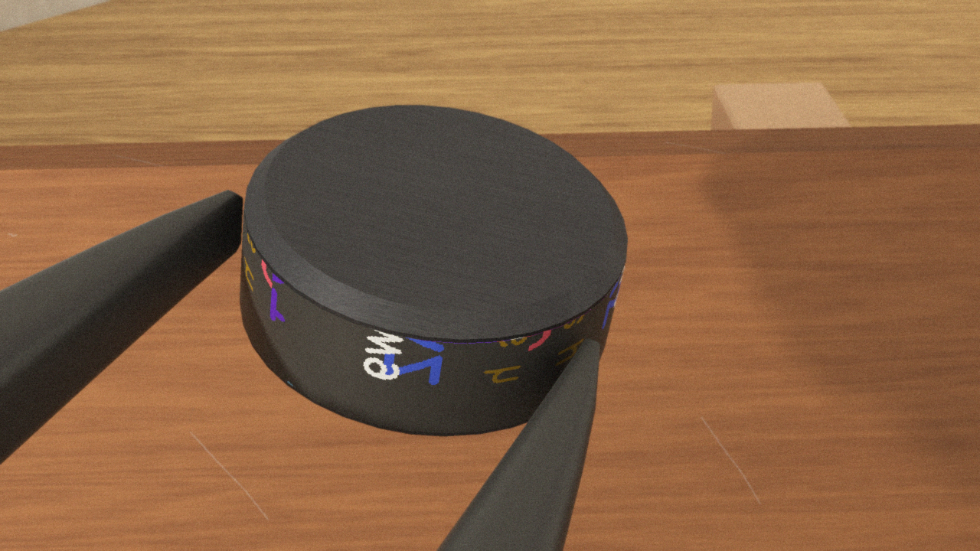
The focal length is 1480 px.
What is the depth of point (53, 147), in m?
0.487
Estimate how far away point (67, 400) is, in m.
0.296
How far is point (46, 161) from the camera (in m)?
0.477
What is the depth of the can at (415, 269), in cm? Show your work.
Actual size ≈ 8.1 cm
Edge pixels: (241, 253), (618, 288)
Size in the image = √((618 - 241)² + (288 - 253)²) = 379 px
Depth = focal length × actual size / size in the image = 1480 × 8.1 / 379 = 31.6 cm
